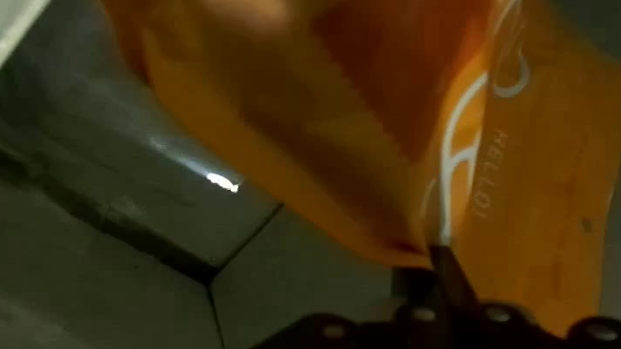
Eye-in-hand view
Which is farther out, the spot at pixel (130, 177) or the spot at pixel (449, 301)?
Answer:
spot at pixel (130, 177)
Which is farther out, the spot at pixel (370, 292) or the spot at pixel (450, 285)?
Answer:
spot at pixel (370, 292)
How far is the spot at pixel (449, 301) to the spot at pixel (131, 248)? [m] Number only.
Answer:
0.372
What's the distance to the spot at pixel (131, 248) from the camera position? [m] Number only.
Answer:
0.468
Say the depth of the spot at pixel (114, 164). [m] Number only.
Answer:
0.436
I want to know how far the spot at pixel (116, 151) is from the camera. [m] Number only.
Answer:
0.430
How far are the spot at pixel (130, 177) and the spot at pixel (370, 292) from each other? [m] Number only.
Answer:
0.184
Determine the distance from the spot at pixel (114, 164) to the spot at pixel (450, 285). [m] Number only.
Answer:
0.340
